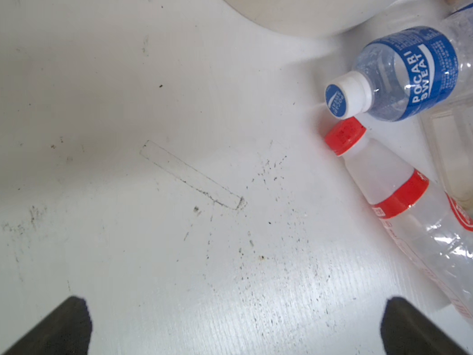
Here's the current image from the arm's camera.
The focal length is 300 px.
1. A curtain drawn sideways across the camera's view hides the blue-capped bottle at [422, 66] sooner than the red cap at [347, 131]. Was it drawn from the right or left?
right
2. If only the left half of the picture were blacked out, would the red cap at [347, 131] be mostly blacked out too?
no
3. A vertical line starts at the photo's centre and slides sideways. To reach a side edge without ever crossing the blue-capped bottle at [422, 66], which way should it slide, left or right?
left
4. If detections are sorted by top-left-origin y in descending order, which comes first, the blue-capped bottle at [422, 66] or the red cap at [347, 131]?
the red cap
